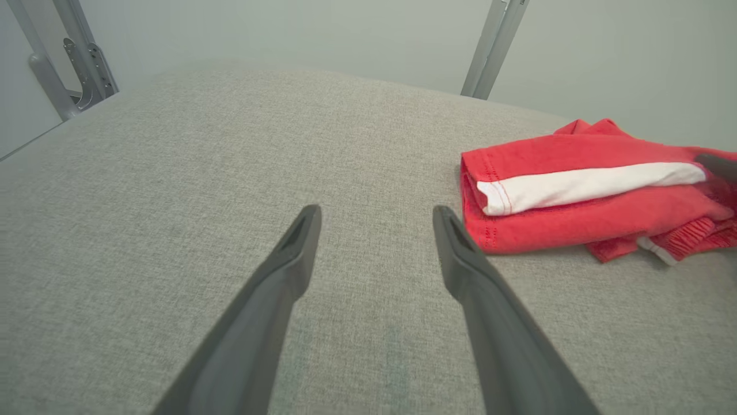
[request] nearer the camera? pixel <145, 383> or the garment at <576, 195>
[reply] pixel <145, 383>
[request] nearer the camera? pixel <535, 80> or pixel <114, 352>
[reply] pixel <114, 352>
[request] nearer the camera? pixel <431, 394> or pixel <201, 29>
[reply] pixel <431, 394>
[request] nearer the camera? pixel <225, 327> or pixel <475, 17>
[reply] pixel <225, 327>
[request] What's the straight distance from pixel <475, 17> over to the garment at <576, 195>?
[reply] 57.3 cm
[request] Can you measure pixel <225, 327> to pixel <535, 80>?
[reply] 81.7 cm
